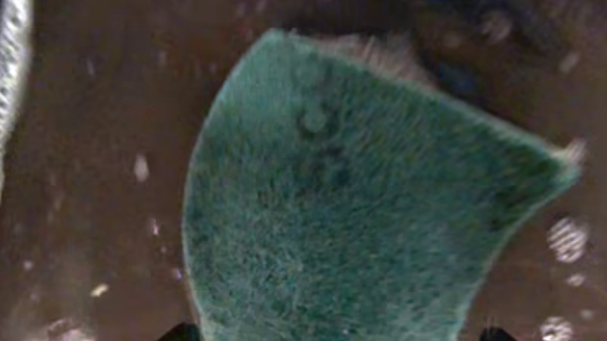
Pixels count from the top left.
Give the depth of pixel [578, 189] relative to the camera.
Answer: The estimated depth of pixel [578, 189] from the camera is 12.6 cm.
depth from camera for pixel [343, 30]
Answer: From the lens, pixel [343, 30] is about 12.8 cm away.
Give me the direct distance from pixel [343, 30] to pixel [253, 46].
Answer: The segment joining pixel [343, 30] and pixel [253, 46] has a length of 2.2 cm.
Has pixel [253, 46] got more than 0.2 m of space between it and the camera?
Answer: No
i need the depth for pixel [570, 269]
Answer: Along the camera's viewing axis, pixel [570, 269] is 12.6 cm out.
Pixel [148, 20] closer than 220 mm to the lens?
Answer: Yes
